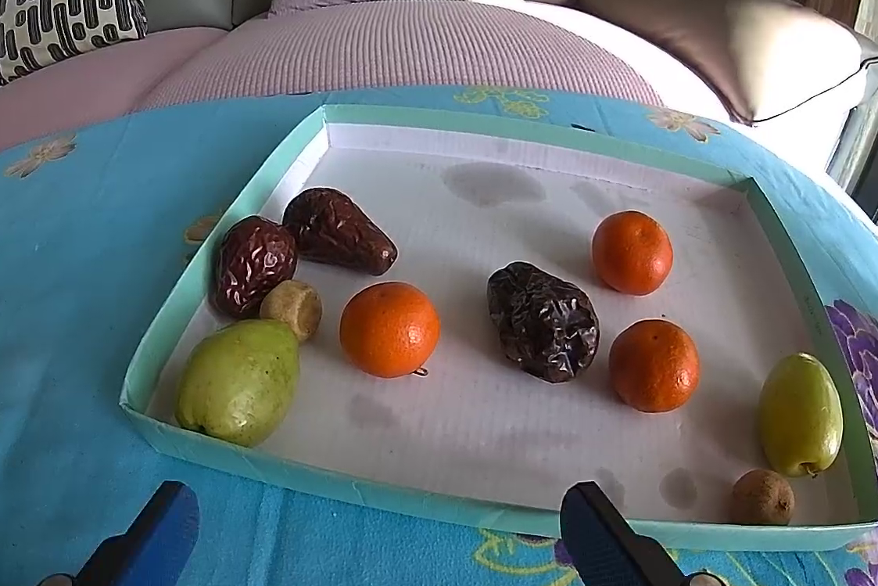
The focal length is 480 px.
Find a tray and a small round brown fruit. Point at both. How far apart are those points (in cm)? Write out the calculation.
Tray: pixel (480, 443), depth ~ 16.3 cm
Small round brown fruit: pixel (293, 302), depth ~ 18.0 cm
Gap across the image ~ 8.5 cm
Depth gap = 18.0 - 16.3 = 1.7 cm
Straight-line distance = sqrt(gap across the image**2 + depth gap**2) = sqrt(8.5**2 + 1.7**2) = 8.7 cm
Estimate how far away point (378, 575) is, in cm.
13.7
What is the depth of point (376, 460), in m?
0.162
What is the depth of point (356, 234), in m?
0.200
